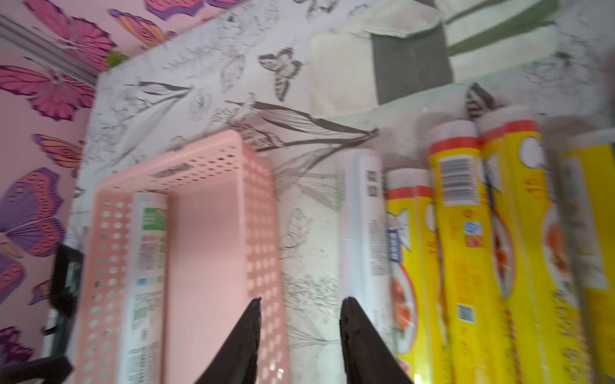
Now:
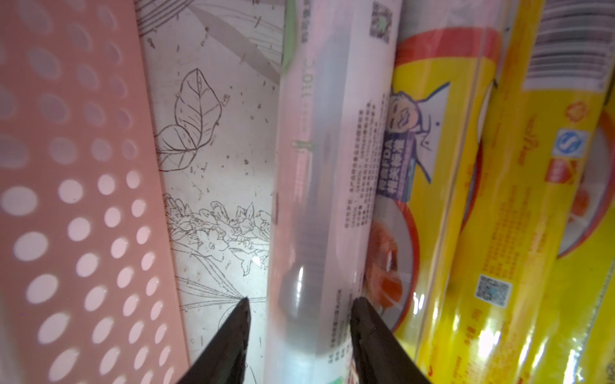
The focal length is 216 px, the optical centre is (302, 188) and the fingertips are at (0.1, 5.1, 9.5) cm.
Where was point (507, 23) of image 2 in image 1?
[430, 180]
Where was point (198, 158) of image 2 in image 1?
[298, 251]
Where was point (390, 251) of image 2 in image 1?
[401, 291]
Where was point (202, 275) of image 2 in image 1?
[300, 323]
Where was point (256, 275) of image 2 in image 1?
[332, 322]
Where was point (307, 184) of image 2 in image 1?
[351, 256]
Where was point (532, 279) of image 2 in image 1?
[483, 302]
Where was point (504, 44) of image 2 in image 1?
[431, 188]
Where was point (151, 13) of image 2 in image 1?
[280, 188]
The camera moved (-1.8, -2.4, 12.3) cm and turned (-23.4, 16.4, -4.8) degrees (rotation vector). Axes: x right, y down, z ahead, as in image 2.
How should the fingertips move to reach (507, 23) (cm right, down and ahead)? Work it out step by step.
Same point in image 1: (430, 180)
Lens distortion: small
With the camera's turn undone = (430, 180) rotated by (23.4, -16.4, 4.8) degrees = (368, 100)
Parallax in x = 368 - 507 = -139 px
Pixels from centre = 368 - 302 = 66 px
Depth = (focal length × move right - pixels from centre × move ahead) / parallax = (216 × (-1.8) - 66 × 12.3) / (-139) = (-388.8 - 811.8) / (-139) = -1200.6 / (-139) = 8.6 cm
Right of the camera ≈ 8.2 cm
Down from the camera ≈ -6.2 cm
Offset = (right, down, depth) - fingertips = (8.2, -6.2, 8.6) - (0.1, 5.1, 9.5) = (8.1, -11.3, -0.9) cm
Would the fingertips close on that exact spot? no
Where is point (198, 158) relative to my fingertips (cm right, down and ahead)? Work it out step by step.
Same point in image 1: (298, 251)
Lens distortion: small
With the camera's turn undone = (298, 251) rotated by (23.4, -16.4, 4.8) degrees = (233, 158)
Parallax in x = 233 - 198 = 35 px
Pixels from centre = 233 - 302 = -69 px
Depth = (focal length × move right - pixels from centre × move ahead) / parallax = (216 × (-1.8) - (-69) × 12.3) / 35 = (-388.8 - (-848.7)) / 35 = 459.9 / 35 = 13.1 cm
Right of the camera = (x - centre x) × depth / focal length = (198 - 302) × 13.1 / 216 = -6.3 cm
Down from the camera = (y - centre y) × depth / focal length = (158 - 188) × 13.1 / 216 = -1.8 cm
Offset = (right, down, depth) - fingertips = (-6.3, -1.8, 13.1) - (0.1, 5.1, 9.5) = (-6.4, -6.9, 3.6) cm
Would the fingertips close on that exact spot? no
